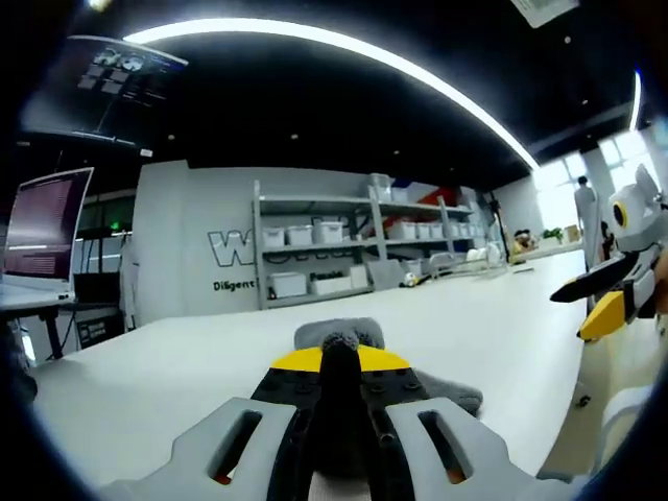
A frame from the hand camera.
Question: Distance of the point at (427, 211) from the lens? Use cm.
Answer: 356.6 cm

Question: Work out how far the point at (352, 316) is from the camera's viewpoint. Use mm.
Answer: 665 mm

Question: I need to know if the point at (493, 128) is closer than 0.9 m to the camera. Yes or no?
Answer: No

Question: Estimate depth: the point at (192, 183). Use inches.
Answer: 97.7 in

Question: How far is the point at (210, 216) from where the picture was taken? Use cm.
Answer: 254.5 cm

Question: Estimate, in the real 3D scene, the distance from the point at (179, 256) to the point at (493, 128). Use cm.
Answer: 448.4 cm

